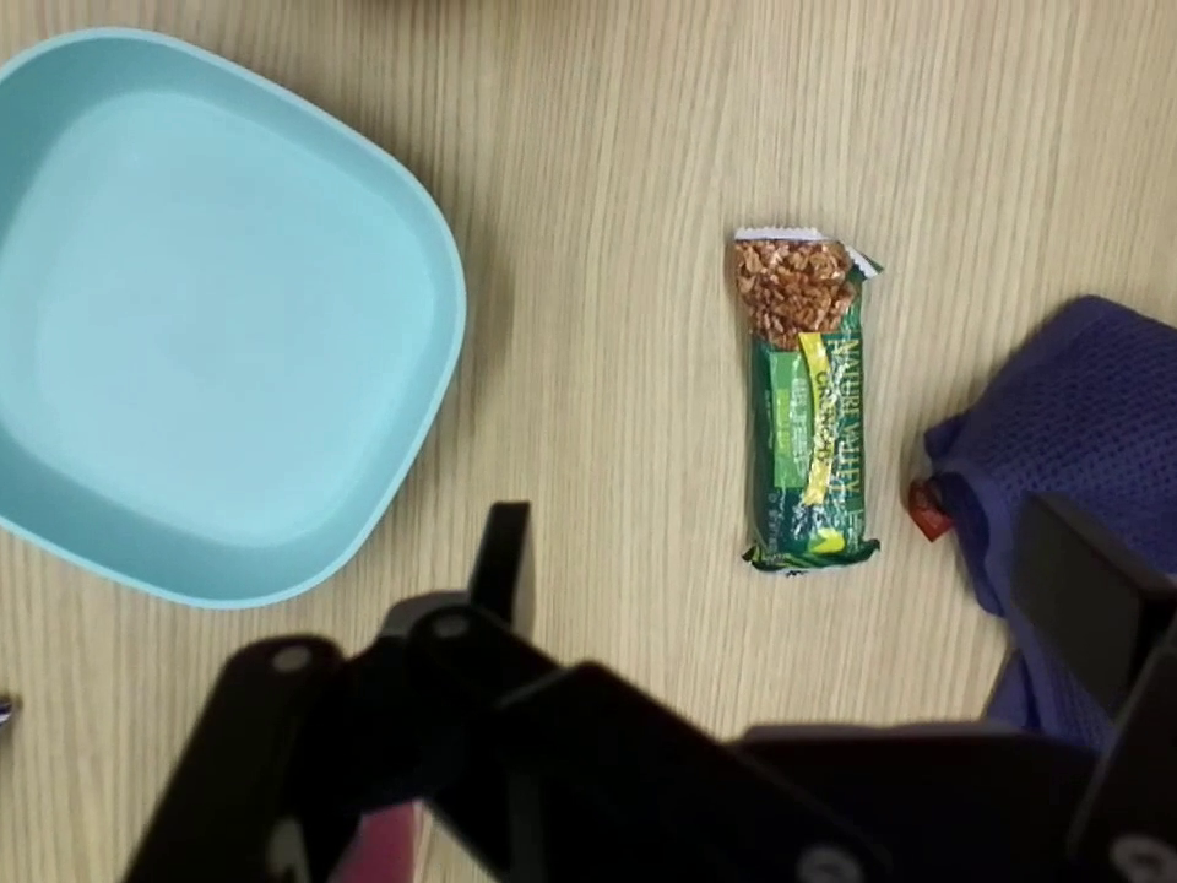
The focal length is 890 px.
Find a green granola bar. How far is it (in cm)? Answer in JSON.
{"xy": [807, 417], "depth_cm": 34.2}
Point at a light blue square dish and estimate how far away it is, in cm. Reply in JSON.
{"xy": [194, 319], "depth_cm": 34.4}
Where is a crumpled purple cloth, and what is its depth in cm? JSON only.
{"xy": [1175, 442], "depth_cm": 31.2}
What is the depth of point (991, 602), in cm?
37.3
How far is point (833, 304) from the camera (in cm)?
33.4
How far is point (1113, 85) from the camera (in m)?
0.349
